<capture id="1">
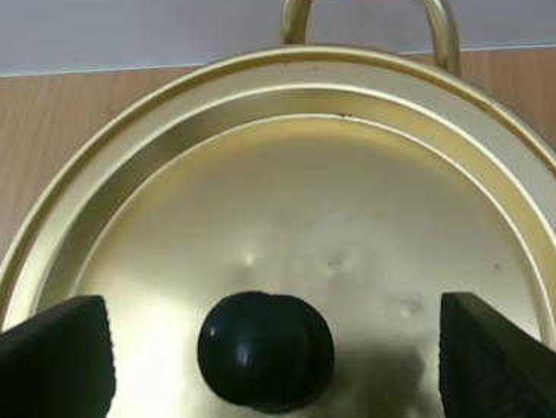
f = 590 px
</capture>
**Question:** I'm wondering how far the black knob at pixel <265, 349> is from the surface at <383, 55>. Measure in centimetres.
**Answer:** approx. 8.7 cm

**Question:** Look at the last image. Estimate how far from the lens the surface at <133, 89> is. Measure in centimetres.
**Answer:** approx. 28.1 cm

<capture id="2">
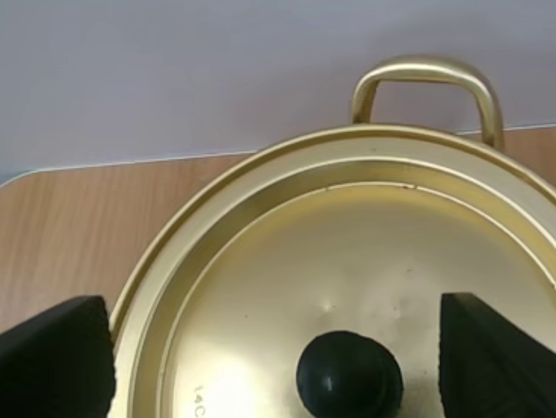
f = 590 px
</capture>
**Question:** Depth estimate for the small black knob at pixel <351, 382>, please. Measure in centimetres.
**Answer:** approx. 15.0 cm

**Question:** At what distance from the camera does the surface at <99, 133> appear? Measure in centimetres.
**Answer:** approx. 30.3 cm

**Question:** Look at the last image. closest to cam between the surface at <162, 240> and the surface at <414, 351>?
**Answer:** the surface at <414, 351>

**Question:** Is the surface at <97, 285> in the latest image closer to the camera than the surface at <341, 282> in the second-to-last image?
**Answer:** no

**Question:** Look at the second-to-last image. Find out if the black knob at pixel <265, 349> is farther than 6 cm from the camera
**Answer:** yes

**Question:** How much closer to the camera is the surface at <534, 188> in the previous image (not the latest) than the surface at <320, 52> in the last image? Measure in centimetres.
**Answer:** 8.2 cm

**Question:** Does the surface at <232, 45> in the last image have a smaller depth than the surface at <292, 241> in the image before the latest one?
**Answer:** no

